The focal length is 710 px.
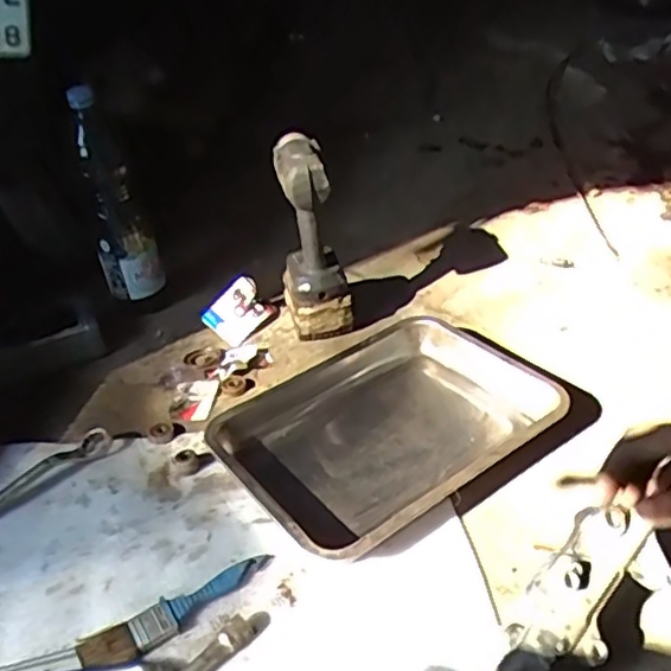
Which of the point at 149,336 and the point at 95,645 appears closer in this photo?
the point at 95,645

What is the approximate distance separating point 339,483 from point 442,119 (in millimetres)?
992

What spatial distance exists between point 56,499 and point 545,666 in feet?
1.762

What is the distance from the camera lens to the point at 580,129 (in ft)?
4.668

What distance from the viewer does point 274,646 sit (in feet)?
2.043

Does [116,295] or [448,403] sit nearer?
[448,403]

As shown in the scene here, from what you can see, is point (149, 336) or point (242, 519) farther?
point (149, 336)

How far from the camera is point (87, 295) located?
1.142 meters

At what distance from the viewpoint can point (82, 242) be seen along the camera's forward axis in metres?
1.102

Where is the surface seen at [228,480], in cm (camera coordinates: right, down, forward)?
(-12.0, 16.2, 79.1)

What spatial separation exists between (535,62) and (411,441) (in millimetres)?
1293

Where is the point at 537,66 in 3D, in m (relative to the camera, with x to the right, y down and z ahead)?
(0.489, -0.649, 1.717)

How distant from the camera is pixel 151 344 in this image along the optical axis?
1.005 m

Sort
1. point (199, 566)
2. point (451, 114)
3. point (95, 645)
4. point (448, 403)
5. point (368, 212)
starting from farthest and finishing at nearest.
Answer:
point (451, 114), point (368, 212), point (448, 403), point (199, 566), point (95, 645)

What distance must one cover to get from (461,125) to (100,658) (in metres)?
1.215

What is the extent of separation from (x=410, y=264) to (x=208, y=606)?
2.092 ft

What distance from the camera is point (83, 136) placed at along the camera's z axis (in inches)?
33.96

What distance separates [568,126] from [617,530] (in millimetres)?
1067

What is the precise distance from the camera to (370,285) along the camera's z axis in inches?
41.55

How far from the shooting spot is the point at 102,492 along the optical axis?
79.6 centimetres

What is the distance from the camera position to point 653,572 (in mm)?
587

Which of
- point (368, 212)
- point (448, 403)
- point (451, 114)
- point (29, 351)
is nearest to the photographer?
point (448, 403)

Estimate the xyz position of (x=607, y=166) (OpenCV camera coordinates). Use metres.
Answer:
(0.504, -0.313, 1.315)
